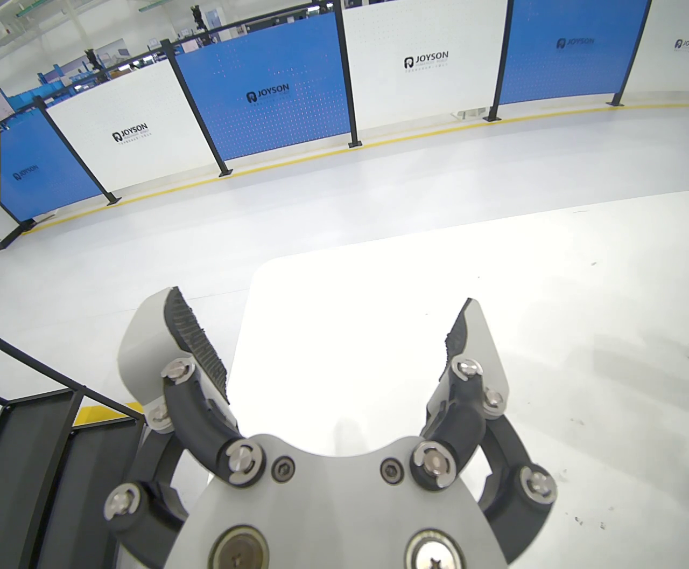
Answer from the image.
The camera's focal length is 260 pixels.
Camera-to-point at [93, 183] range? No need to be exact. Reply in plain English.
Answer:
The distance between the lens and the point at [93, 183] is 2.5 metres.
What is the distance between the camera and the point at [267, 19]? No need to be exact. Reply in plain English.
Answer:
The distance between the camera and the point at [267, 19] comes out to 1.9 metres.
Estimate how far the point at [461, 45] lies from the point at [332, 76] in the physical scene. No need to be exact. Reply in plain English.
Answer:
The distance of the point at [332, 76] from the point at [461, 45] is about 1.2 metres.
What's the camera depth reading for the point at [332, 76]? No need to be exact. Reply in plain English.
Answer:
The point at [332, 76] appears at a camera distance of 2.2 metres.
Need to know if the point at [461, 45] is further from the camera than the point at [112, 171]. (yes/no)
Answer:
No.
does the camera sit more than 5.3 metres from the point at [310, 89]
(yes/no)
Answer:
No.
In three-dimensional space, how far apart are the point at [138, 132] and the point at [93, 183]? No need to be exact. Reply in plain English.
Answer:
The distance separating the point at [138, 132] and the point at [93, 183] is roughly 0.8 metres.
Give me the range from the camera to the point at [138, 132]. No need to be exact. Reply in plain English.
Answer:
Looking through the camera, the point at [138, 132] is about 2.2 metres away.
